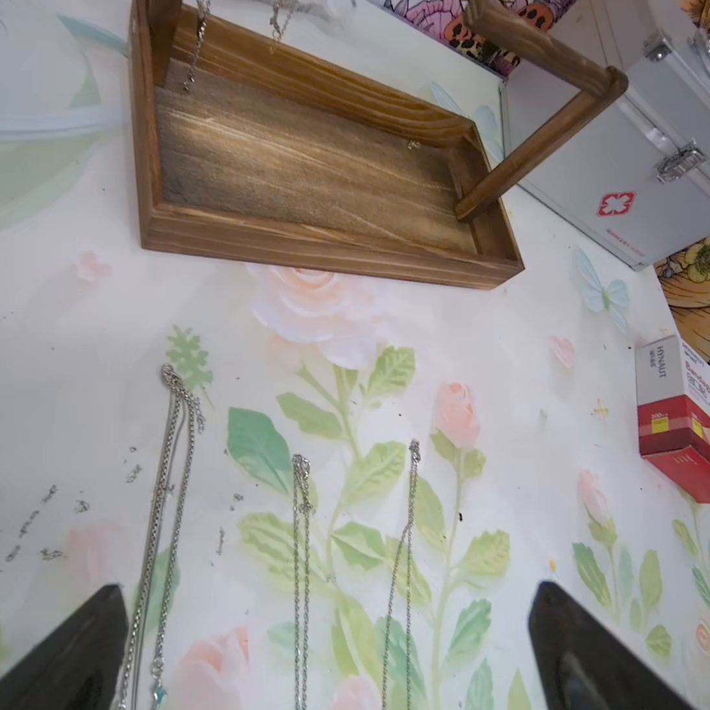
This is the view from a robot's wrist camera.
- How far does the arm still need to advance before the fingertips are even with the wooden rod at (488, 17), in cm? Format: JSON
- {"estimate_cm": 22}
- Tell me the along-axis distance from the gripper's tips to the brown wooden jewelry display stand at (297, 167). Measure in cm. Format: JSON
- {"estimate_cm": 29}
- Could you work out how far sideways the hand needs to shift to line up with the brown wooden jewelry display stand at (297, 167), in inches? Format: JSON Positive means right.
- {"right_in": -1}
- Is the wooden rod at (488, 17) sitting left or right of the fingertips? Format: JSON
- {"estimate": "right"}
